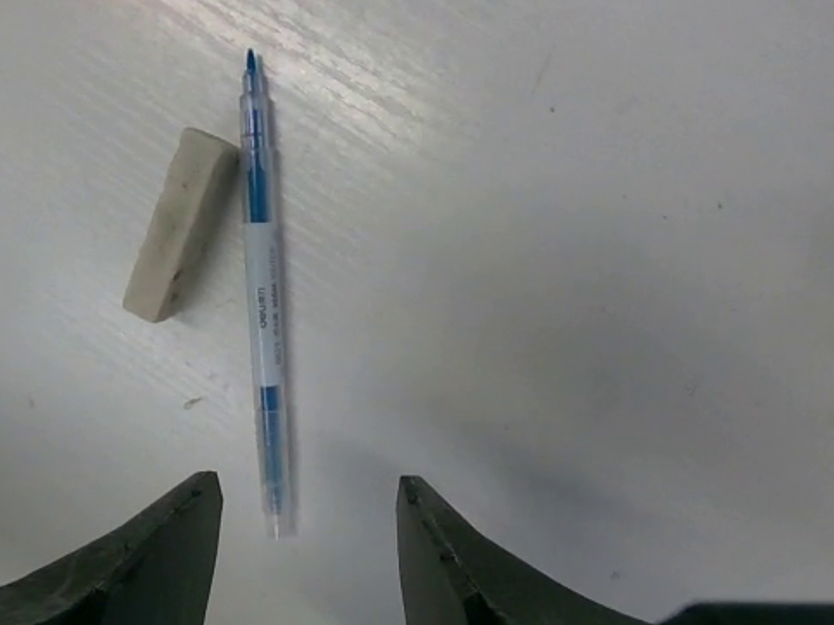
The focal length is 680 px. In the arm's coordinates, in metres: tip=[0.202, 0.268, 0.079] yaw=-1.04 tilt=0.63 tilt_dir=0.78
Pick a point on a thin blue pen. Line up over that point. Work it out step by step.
Thin blue pen: at (259, 194)
Going straight down, the gripper lands at: (352, 411)
Error right in the picture ≈ -0.026 m
Error up in the picture ≈ 0.065 m
Picture right, in the arm's axes = (cos(yaw), sin(yaw)) = (cos(-1.04), sin(-1.04)) = (0.506, -0.862)
Picture up, in the arm's axes = (-sin(yaw), cos(yaw)) = (0.862, 0.506)
Move = error right * picture right + error up * picture up = -0.026 * (0.506, -0.862) + 0.065 * (0.862, 0.506) = (0.043, 0.055) m
Target = tip + move = (0.202, 0.268) + (0.043, 0.055) = (0.245, 0.323) m
Length of the move = sqrt(0.043^2 + 0.055^2) = 0.070 m
Lined up before the move (within 0.02 m)? 0.070 >= 0.02, so no
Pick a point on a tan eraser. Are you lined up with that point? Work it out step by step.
Tan eraser: at (190, 202)
Going straight down, the gripper lands at: (352, 411)
Error right in the picture ≈ -0.042 m
Error up in the picture ≈ 0.062 m
Picture right, in the arm's axes = (cos(yaw), sin(yaw)) = (cos(-1.04), sin(-1.04)) = (0.506, -0.862)
Picture up, in the arm's axes = (-sin(yaw), cos(yaw)) = (0.862, 0.506)
Move = error right * picture right + error up * picture up = -0.042 * (0.506, -0.862) + 0.062 * (0.862, 0.506) = (0.032, 0.068) m
Target = tip + move = (0.202, 0.268) + (0.032, 0.068) = (0.234, 0.336) m
Length of the move = sqrt(0.032^2 + 0.068^2) = 0.075 m
Lined up (within 0.02 m)? 0.075 >= 0.02, so no
